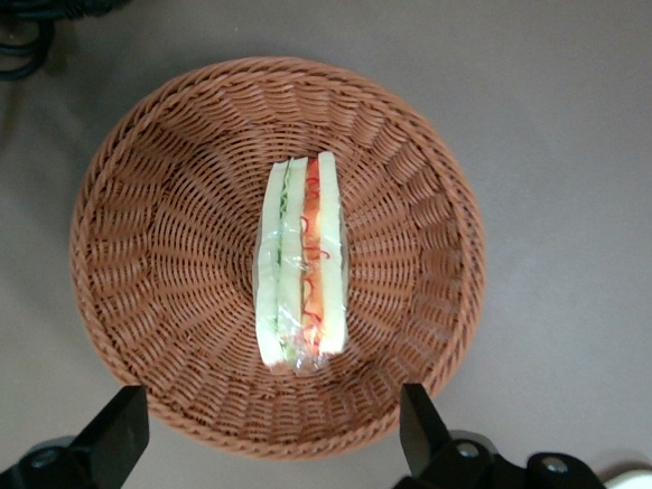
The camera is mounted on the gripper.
direct distance pixel (509, 406)–the sandwich located at (301, 263) - 9.8 inches
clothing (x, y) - can't see any clothing
Euclidean distance pixel (400, 421) to pixel (165, 473) - 13.8 inches
3D distance between pixel (292, 135) and pixel (640, 59) - 10.3 inches
